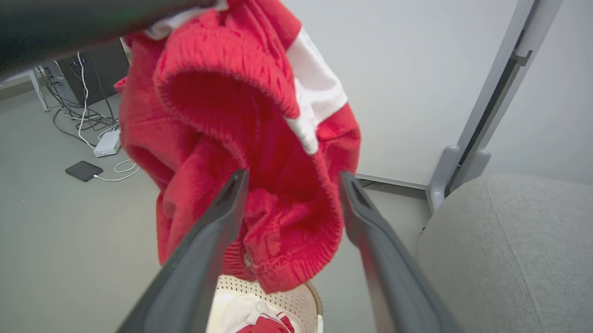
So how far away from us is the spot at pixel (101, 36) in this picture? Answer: Approx. 65 mm.
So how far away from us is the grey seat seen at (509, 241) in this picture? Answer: Approx. 279 mm.
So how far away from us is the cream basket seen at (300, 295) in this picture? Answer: Approx. 442 mm.
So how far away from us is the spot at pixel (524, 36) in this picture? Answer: Approx. 457 mm.
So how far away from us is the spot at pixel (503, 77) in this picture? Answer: Approx. 512 mm.
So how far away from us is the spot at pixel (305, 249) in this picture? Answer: Approx. 107 mm.
